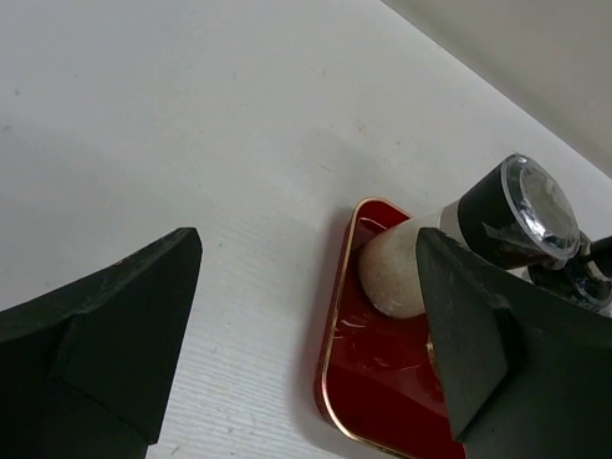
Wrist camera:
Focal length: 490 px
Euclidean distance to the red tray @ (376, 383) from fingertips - 0.197m
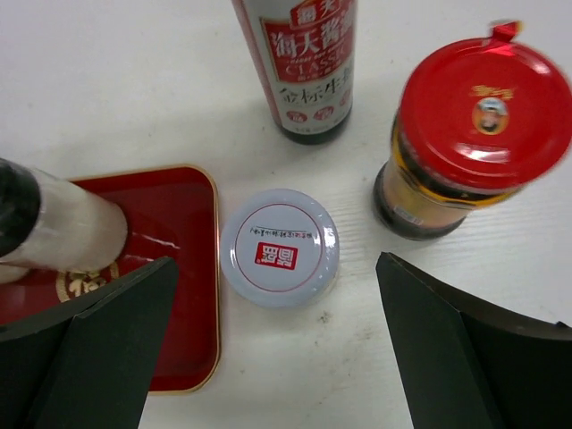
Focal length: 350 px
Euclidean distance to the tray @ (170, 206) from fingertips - 0.170m
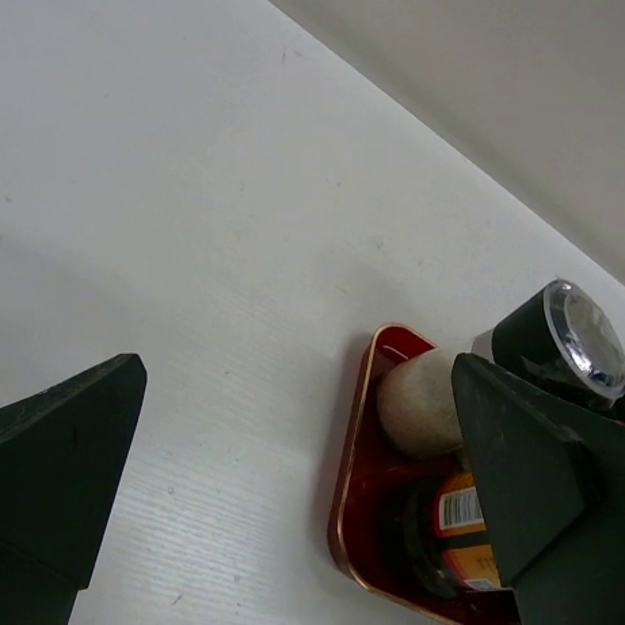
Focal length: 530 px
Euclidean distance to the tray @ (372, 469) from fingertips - 0.186m
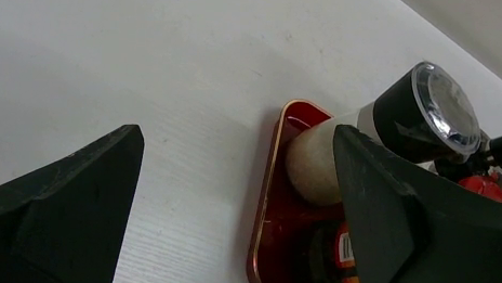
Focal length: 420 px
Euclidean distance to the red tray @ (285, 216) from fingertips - 0.187m
